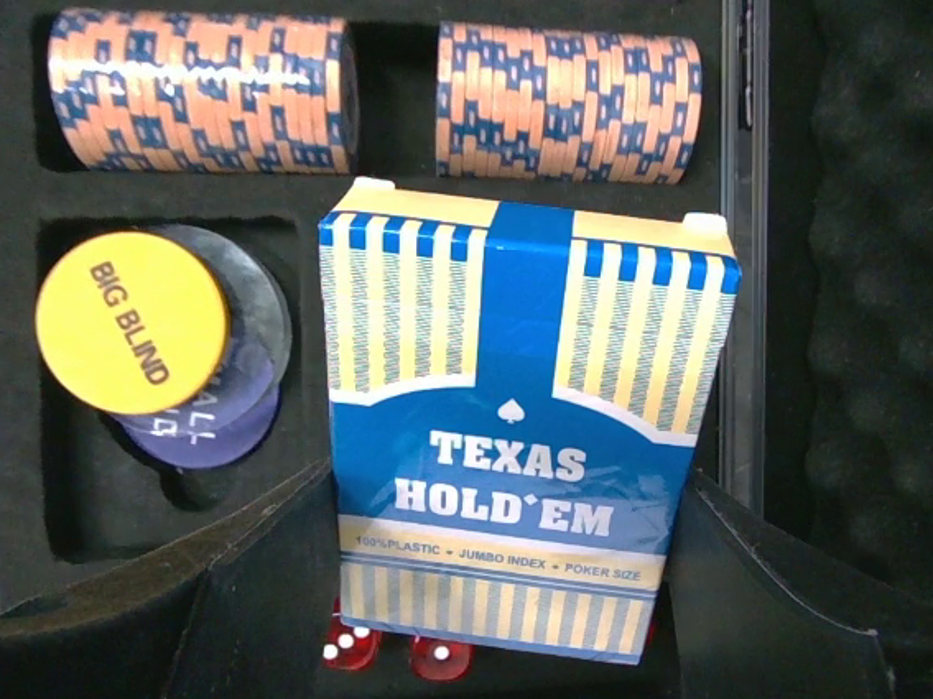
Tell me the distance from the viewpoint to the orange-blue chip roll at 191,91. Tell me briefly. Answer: 0.171 m, roughly.
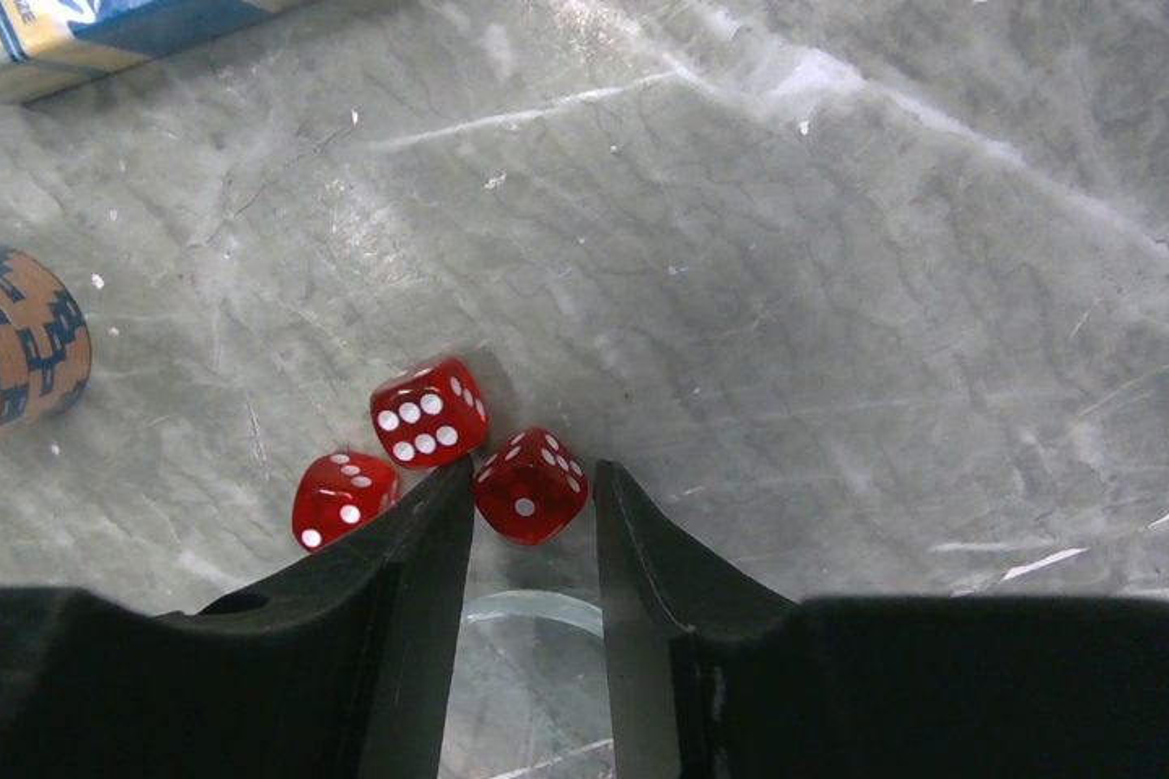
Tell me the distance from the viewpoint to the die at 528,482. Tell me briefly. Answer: 0.141 m, roughly.
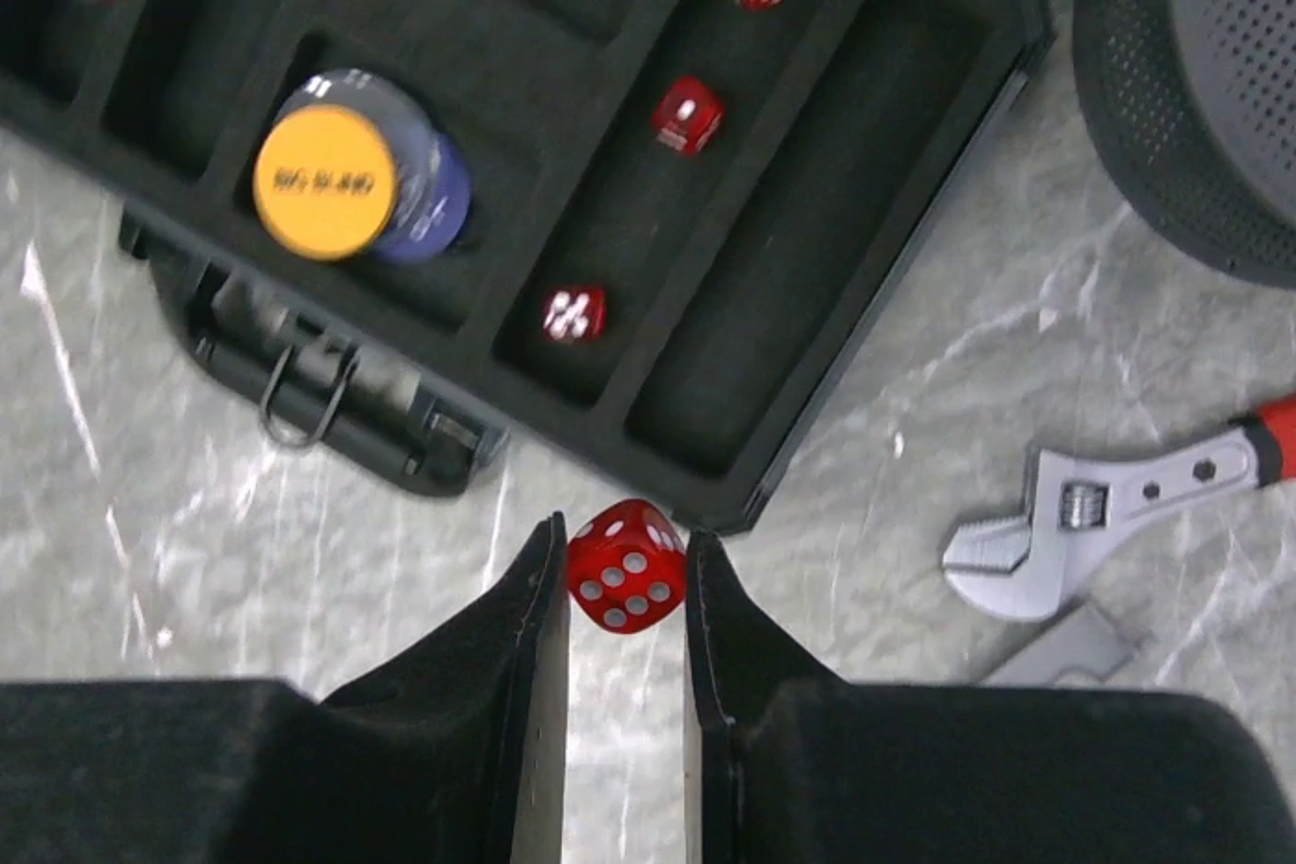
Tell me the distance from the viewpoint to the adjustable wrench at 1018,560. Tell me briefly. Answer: 0.312 m, roughly.
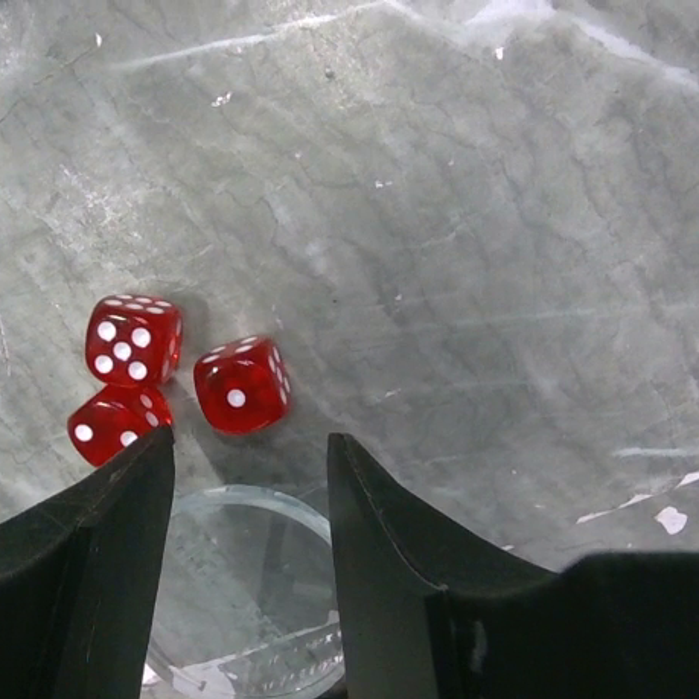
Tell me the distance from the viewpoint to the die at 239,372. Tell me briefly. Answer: 0.147 m, roughly.
